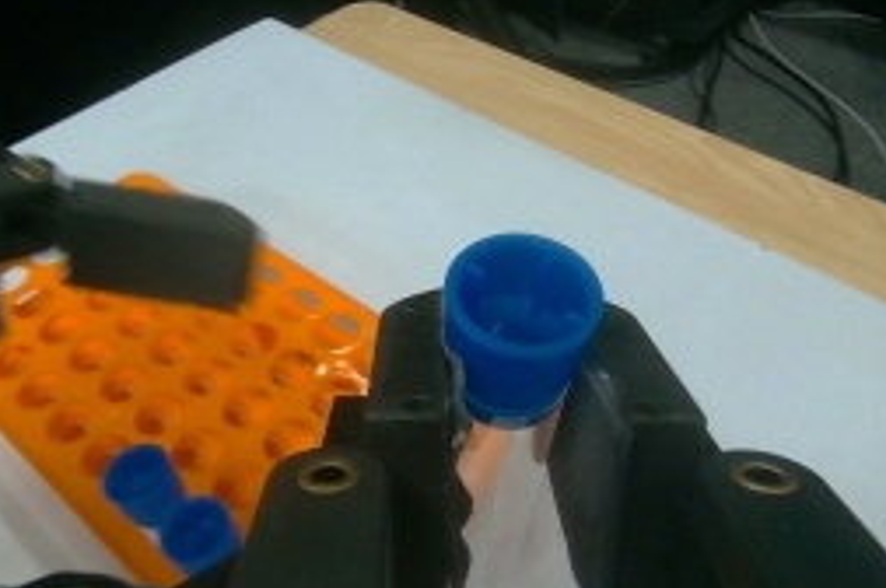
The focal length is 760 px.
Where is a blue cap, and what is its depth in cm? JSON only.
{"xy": [523, 292], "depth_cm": 8.5}
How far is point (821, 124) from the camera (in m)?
1.49
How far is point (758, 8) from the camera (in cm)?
179.3
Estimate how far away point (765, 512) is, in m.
0.07
